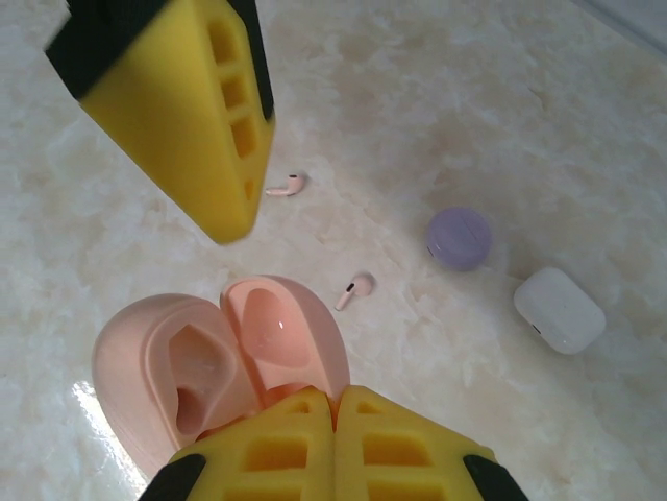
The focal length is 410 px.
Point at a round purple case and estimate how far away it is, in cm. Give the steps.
Pixel: (459, 236)
Endpoints: (426, 239), (491, 239)
Apparent size = 491 - 426 = 65 px
Real size ≈ 4.8 cm
Depth = focal length · real size / apparent size = 410 · 4.8 / 65 = 30.3 cm
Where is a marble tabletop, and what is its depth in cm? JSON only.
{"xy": [438, 116], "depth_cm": 36.8}
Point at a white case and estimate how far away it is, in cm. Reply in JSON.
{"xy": [560, 309], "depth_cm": 28.6}
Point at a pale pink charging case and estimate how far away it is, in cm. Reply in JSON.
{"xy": [189, 365], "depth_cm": 7.9}
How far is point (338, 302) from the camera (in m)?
0.310
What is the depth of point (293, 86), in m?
0.386
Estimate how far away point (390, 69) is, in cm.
38.8
